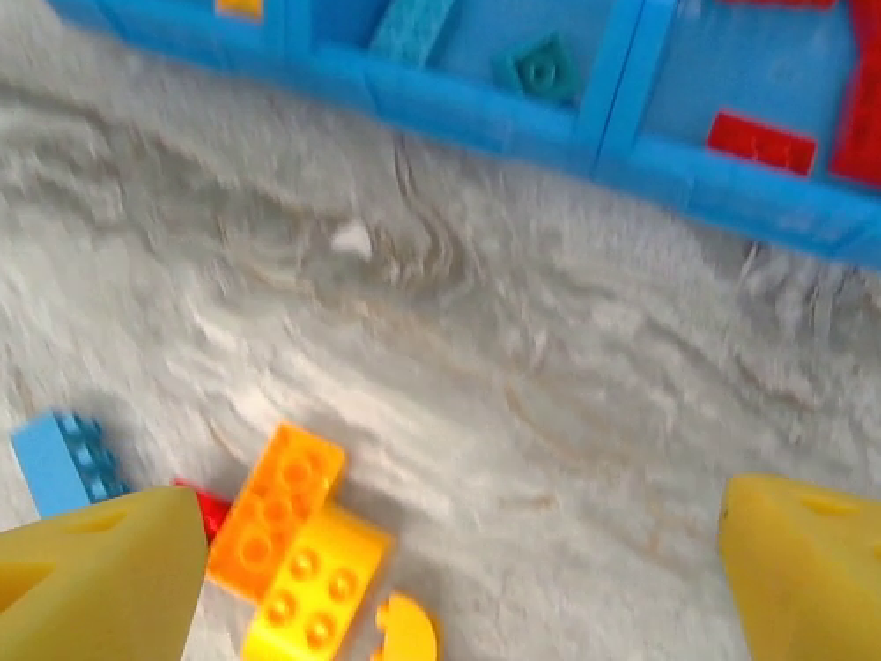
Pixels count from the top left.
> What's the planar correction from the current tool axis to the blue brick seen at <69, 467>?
6.1 inches left, 4.8 inches down
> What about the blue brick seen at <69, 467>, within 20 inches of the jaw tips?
yes
